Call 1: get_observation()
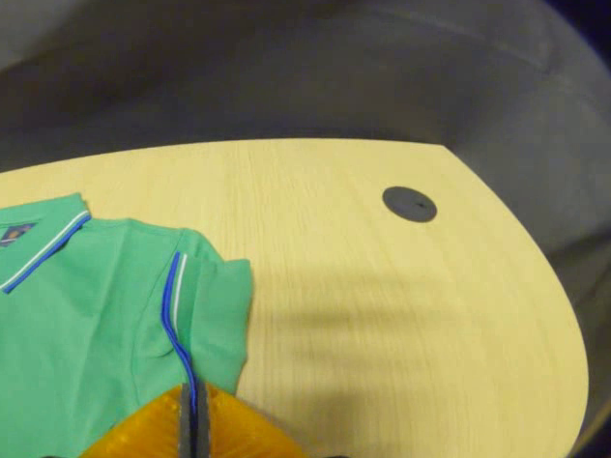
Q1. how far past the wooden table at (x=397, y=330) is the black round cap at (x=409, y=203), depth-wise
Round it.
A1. 10 centimetres

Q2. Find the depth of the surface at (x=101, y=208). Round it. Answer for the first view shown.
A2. 23 centimetres

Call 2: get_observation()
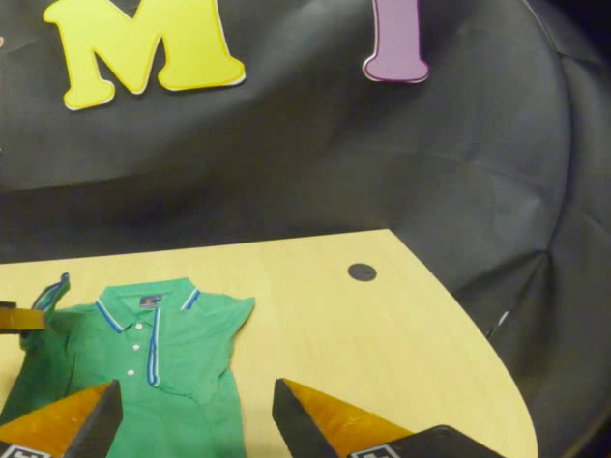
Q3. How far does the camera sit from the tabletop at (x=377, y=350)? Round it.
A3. 41 centimetres

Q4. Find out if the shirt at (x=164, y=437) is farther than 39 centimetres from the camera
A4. no

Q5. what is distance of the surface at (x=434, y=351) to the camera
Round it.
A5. 41 centimetres

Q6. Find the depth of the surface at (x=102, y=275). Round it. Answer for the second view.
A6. 48 centimetres

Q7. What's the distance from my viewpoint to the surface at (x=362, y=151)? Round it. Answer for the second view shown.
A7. 60 centimetres

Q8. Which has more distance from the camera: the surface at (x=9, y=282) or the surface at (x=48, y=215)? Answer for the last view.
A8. the surface at (x=48, y=215)

